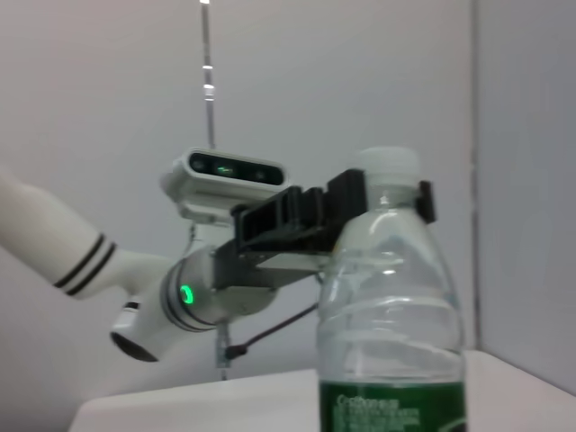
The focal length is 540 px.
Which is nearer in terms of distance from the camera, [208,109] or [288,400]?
[288,400]

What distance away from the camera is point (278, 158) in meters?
0.822

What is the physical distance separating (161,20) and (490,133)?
50.6 centimetres

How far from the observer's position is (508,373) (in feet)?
2.566

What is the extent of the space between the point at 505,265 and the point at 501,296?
50mm

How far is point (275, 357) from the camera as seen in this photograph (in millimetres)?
848

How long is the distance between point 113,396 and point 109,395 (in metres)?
0.031

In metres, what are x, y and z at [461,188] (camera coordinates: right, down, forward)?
(0.266, -0.046, 0.869)

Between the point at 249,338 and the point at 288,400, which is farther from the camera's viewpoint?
the point at 249,338

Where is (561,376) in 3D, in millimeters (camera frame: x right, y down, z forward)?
(342, 204, 705)

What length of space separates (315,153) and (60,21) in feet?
1.314

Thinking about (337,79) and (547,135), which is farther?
(337,79)

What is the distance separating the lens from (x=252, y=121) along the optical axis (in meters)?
0.813

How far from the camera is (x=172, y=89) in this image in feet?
2.596

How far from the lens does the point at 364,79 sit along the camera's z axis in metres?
0.833

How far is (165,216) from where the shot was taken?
806 mm

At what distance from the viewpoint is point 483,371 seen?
791 mm

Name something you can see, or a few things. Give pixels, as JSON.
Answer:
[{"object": "bottle", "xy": [391, 315]}]
